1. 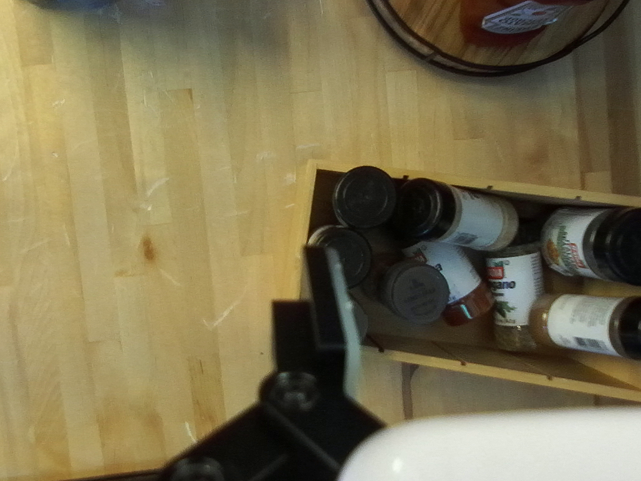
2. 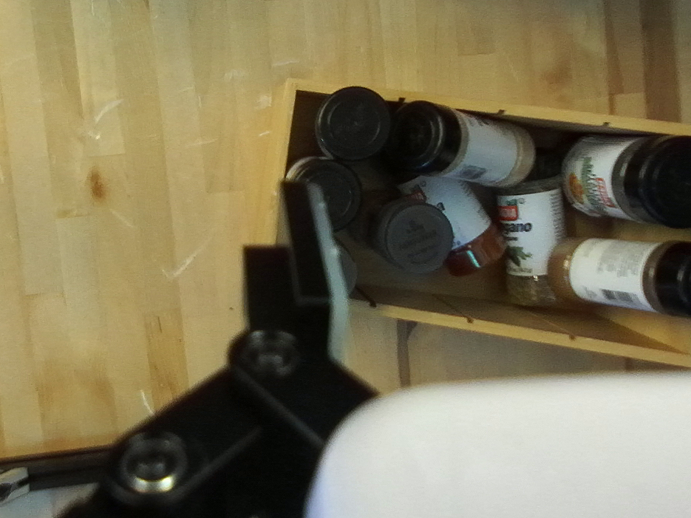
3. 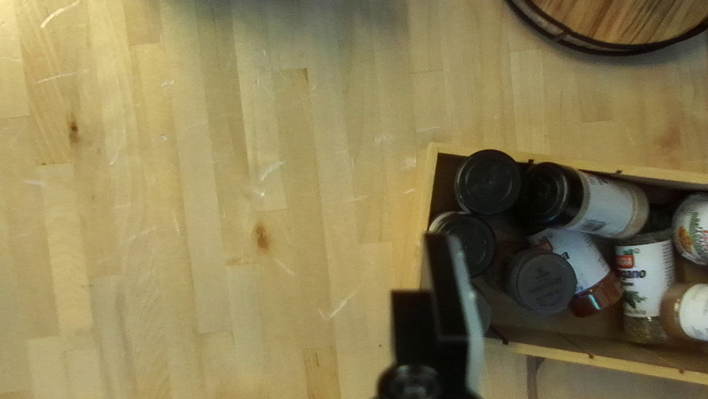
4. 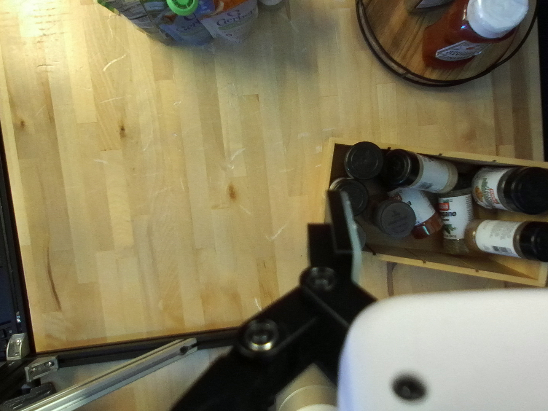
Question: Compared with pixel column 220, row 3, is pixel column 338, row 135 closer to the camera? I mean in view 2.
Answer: yes

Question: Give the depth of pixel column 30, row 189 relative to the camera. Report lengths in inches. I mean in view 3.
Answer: It's about 22.4 inches away.

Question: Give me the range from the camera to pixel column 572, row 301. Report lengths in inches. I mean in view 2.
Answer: Pixel column 572, row 301 sits about 22.8 inches away.

